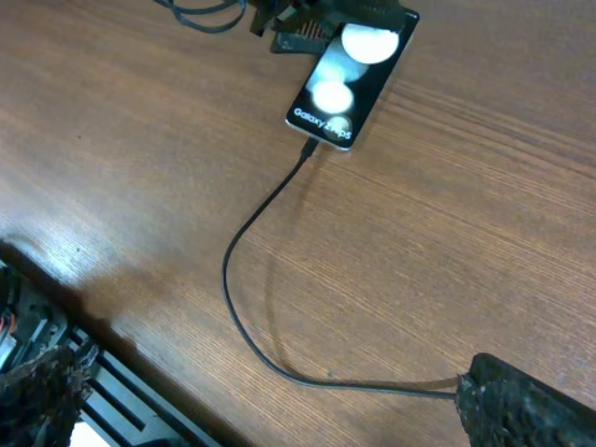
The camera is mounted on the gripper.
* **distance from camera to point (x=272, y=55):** 45.3 cm
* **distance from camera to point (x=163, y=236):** 40.9 cm
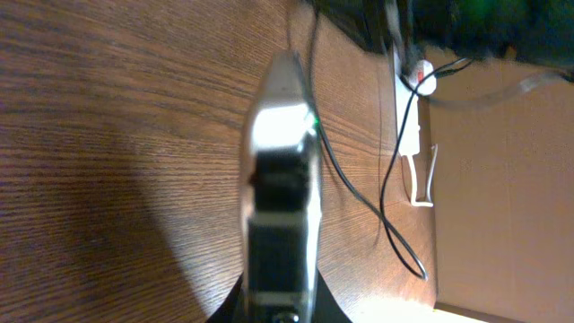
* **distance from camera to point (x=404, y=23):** 18.1 cm
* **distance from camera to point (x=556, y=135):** 65.9 cm
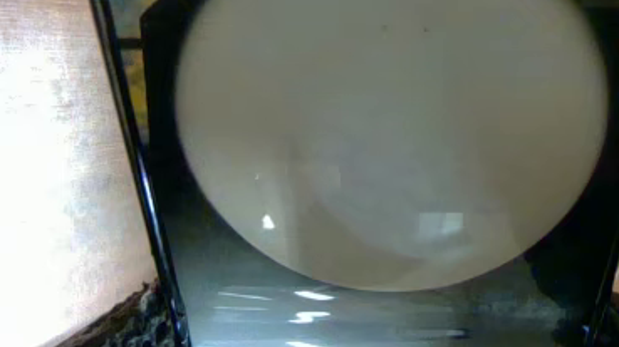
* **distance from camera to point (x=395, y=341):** 9.6 cm
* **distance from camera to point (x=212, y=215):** 8.3 cm
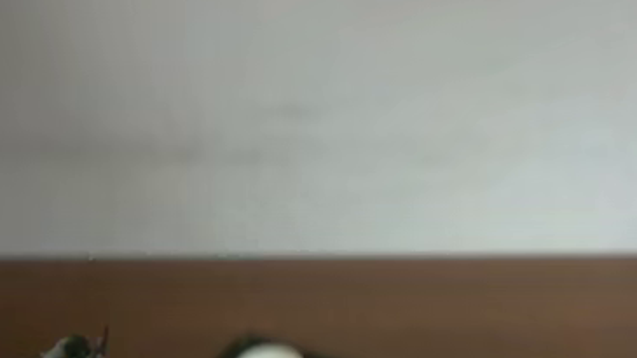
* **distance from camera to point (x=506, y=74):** 59.2 cm
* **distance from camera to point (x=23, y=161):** 64.2 cm
